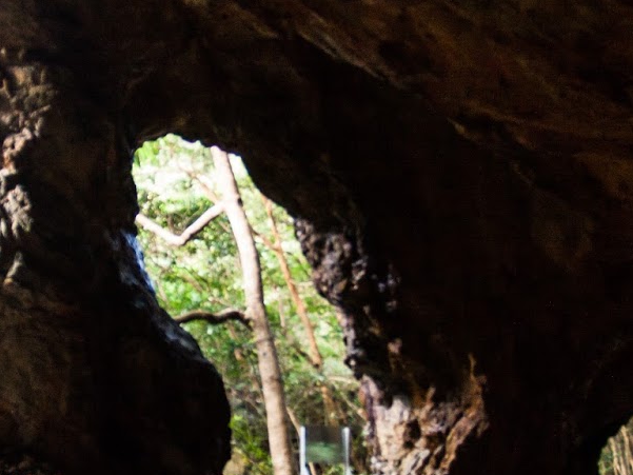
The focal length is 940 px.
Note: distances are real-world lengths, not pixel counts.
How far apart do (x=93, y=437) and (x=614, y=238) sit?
5587 millimetres

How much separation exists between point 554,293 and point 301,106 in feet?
11.5

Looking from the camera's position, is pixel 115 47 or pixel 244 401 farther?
pixel 244 401

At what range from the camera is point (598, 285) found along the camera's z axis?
10.6 meters

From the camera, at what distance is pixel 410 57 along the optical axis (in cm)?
725

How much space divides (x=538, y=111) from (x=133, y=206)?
16.6 feet

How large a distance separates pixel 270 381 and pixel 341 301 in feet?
16.7

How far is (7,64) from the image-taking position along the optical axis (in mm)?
9785

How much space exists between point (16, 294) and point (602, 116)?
545cm

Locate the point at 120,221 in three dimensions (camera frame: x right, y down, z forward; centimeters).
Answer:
(-223, -18, 1040)

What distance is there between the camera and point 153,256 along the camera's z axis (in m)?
20.4

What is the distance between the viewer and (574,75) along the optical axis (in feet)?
22.2

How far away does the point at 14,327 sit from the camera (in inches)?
346

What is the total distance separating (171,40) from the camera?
10.4 m

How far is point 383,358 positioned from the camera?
11.7m

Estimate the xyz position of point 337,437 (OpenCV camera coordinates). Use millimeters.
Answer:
(514, 5616, 26517)

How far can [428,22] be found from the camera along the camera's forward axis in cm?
679

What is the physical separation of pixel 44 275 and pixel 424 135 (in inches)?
178

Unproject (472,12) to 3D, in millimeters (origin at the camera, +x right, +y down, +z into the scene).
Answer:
(1019, -1510, 6452)
